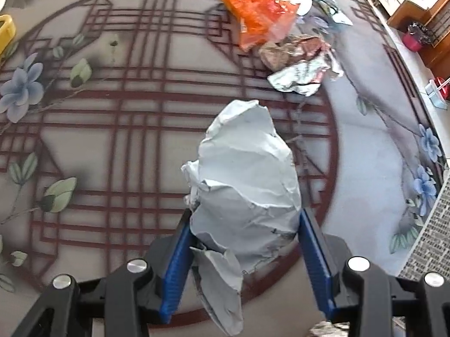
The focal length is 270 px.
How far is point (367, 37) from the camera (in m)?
0.436
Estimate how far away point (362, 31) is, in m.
0.442
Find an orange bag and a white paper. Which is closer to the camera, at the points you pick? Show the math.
Orange bag: pixel (266, 19), depth: about 32.3 cm
White paper: pixel (245, 197), depth: about 9.9 cm
Compare the depths: 9.9 < 32.3
Closer: white paper
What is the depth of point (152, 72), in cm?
26.8
